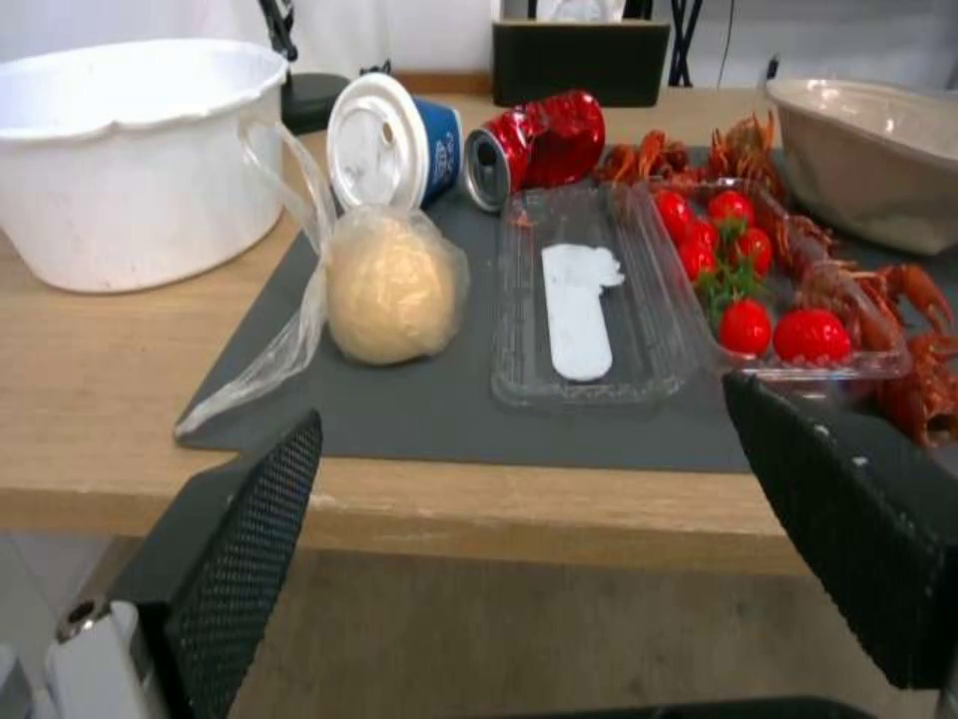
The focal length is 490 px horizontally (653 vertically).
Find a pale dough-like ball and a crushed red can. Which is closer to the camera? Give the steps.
Pale dough-like ball: at (390, 278), depth ≈ 27.0 cm
Crushed red can: at (544, 143), depth ≈ 42.4 cm
Compare the depths: 27.0 < 42.4
Closer: pale dough-like ball
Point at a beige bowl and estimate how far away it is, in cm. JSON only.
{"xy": [869, 148], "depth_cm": 34.6}
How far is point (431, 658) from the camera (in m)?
0.980
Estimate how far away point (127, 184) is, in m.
0.305
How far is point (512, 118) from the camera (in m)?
0.401
